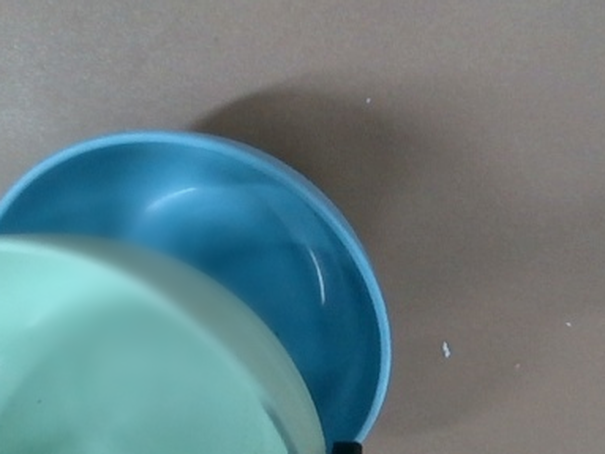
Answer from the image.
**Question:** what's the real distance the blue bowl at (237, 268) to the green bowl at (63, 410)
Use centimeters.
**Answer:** 7.5 centimetres

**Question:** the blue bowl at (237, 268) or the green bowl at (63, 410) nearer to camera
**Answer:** The green bowl is the nearer one.

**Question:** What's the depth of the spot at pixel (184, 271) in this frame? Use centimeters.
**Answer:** 15.1 centimetres from the camera.

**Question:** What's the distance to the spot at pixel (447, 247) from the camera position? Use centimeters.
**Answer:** I'd estimate 22.5 centimetres.

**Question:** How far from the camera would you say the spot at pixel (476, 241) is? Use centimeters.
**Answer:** It's about 22.2 centimetres away.

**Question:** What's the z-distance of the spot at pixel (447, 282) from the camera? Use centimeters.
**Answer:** It's roughly 22.9 centimetres from the lens.

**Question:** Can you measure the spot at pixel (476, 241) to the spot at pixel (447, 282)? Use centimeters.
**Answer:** I'd say 1.9 centimetres.

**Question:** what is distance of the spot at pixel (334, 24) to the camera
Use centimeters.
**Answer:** Around 20.8 centimetres.

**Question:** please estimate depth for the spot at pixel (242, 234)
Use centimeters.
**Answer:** It's roughly 23.0 centimetres from the lens.

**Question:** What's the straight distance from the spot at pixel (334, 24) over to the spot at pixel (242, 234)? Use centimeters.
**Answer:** Just about 8.1 centimetres.

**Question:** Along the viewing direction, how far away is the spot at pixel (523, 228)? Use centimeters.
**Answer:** 21.9 centimetres or so.

